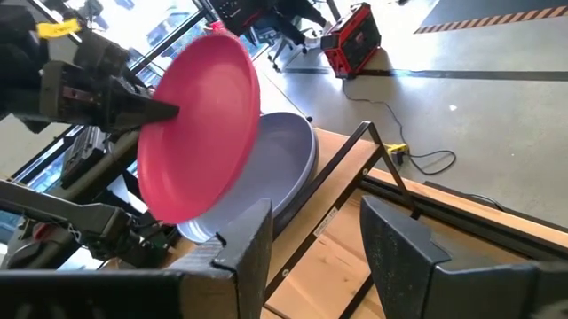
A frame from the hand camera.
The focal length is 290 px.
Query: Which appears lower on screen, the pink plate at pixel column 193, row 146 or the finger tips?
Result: the finger tips
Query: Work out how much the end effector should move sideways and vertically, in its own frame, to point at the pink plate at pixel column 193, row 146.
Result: left: 4.8in, then down: 1.8in
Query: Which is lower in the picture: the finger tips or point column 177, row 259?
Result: point column 177, row 259
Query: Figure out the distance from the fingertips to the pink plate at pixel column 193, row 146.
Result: 10.1in
